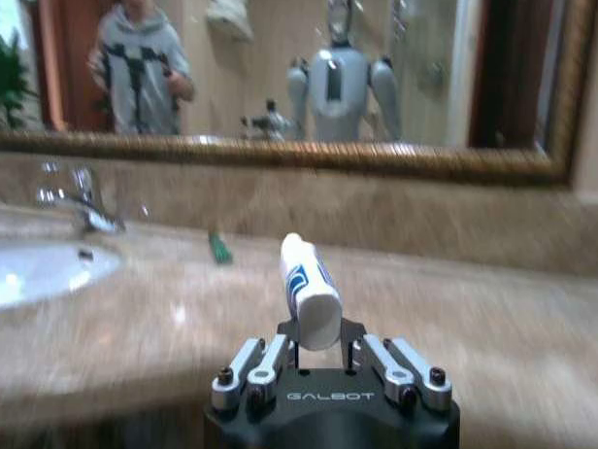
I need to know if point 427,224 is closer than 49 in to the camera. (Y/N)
Y.
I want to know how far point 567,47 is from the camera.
22.6 in.
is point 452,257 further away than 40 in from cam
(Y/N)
N.
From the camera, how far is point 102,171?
33.4 in.
